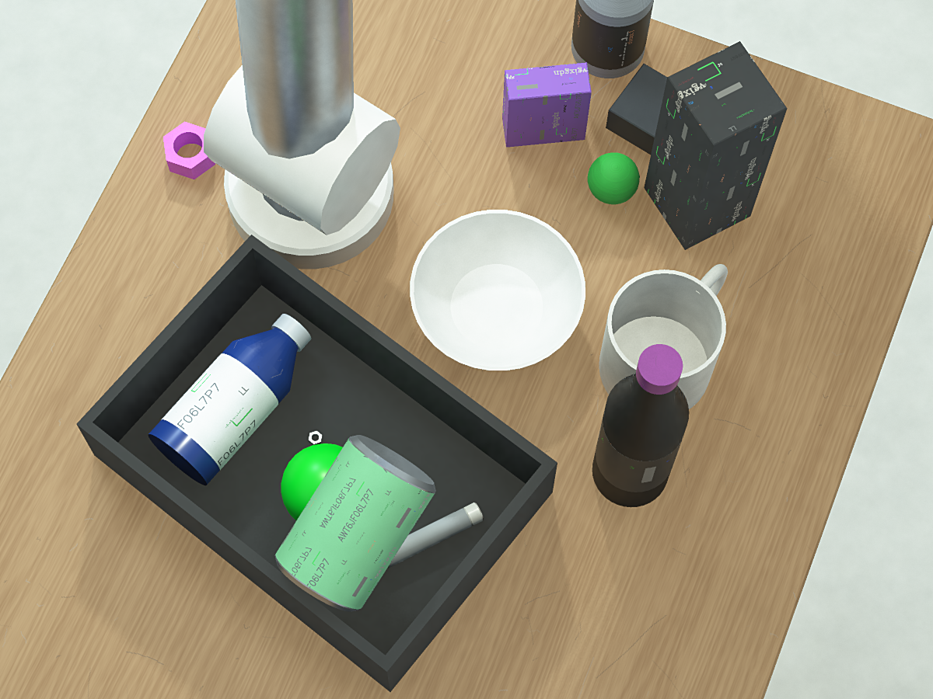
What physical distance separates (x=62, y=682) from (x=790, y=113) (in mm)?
754

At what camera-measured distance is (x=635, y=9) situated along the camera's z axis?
1.50 meters

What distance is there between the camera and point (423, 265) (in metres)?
1.49

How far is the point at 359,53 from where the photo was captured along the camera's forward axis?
160.1 centimetres

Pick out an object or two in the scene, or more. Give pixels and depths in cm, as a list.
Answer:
- ball (613, 178): 151.3 cm
- nut (183, 139): 155.8 cm

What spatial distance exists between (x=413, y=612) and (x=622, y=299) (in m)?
0.29

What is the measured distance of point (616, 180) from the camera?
1.51 meters

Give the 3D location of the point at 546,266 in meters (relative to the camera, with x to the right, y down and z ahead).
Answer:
(0.064, -0.067, 1.512)

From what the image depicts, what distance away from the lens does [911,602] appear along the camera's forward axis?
2337 millimetres

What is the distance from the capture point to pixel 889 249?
5.040 feet

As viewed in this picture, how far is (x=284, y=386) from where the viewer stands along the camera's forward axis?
144.4 cm

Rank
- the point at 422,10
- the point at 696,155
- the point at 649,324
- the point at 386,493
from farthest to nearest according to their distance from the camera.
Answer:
the point at 422,10
the point at 649,324
the point at 696,155
the point at 386,493

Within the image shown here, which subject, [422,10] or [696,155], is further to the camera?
[422,10]

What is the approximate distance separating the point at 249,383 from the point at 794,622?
43.84 inches

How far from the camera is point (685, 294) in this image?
1455 millimetres

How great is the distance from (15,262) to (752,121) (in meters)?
1.39

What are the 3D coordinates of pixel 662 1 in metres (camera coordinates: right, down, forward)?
(0.279, -0.496, 2.656)
